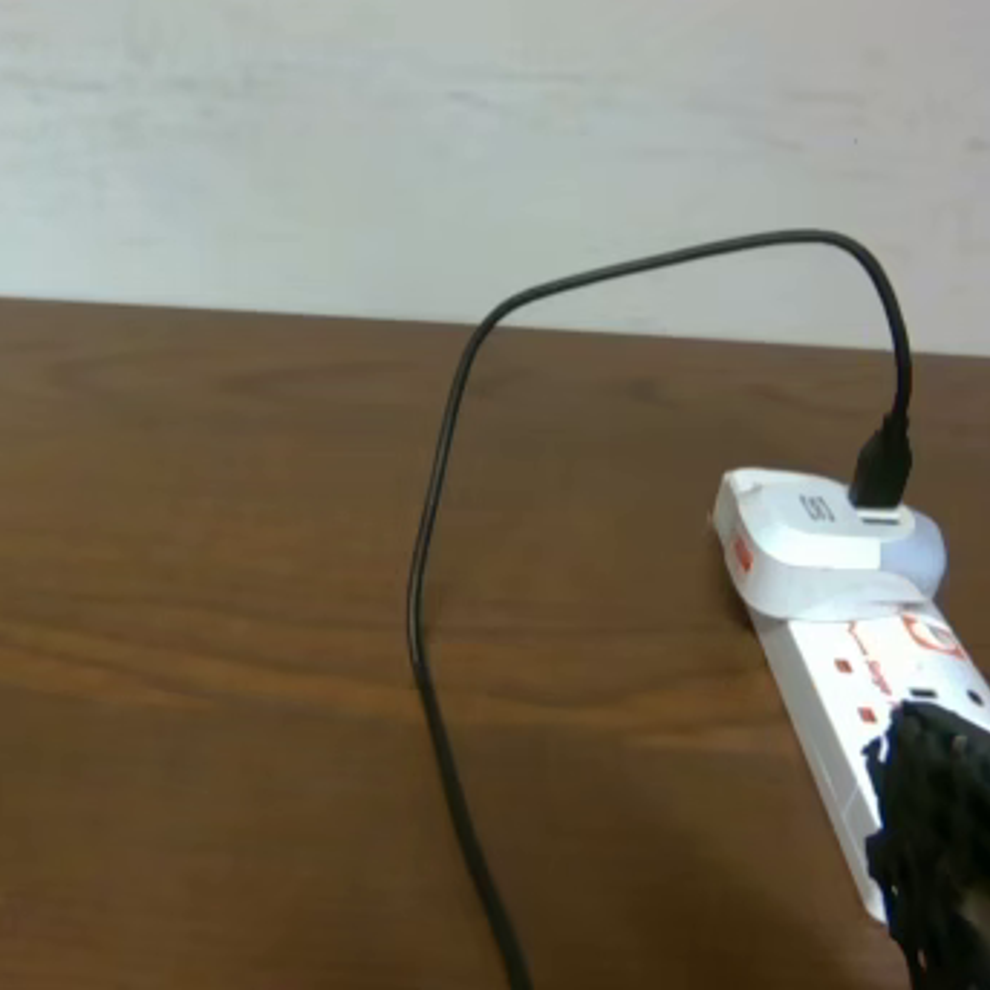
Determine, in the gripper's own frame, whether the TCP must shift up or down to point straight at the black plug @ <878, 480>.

down

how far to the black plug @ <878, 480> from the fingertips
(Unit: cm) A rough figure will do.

31 cm

